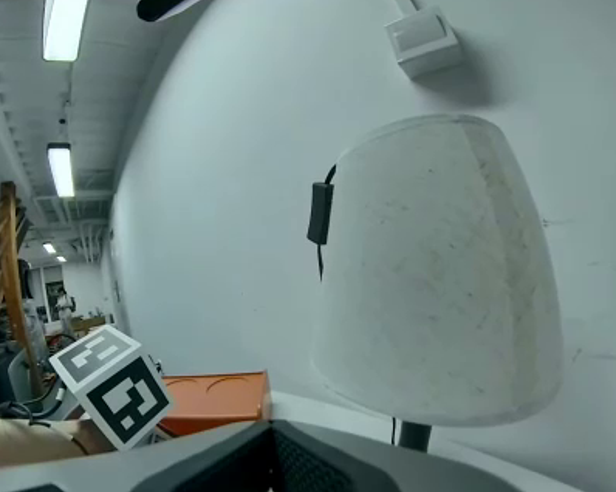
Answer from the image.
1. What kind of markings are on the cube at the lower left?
Black and white square marker patterns
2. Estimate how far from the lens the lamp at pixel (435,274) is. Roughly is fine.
11 centimeters
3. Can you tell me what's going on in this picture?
A wide-angle, tilted view from a gripper shows a white-shaded lamp near a white wall, with an orange object and a marker-covered cube nearby in a long indoor workspace.
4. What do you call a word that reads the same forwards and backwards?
A palindrome
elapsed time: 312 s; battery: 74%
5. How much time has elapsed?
312 s
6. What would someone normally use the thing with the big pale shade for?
Lighting up a room or desk
